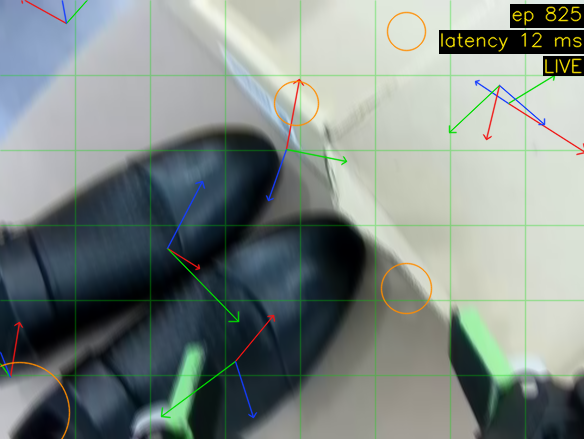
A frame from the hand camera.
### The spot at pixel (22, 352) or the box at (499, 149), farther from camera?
The spot at pixel (22, 352) is further.

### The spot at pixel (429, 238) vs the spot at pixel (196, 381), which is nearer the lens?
the spot at pixel (196, 381)

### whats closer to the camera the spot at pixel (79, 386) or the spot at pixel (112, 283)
The spot at pixel (79, 386) is nearer the lens.

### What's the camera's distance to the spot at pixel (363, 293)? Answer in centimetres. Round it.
Looks like 25 cm.

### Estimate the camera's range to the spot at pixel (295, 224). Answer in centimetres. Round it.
Roughly 23 cm from the viewpoint.

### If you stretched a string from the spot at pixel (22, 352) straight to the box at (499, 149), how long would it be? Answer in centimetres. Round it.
25 cm or so.

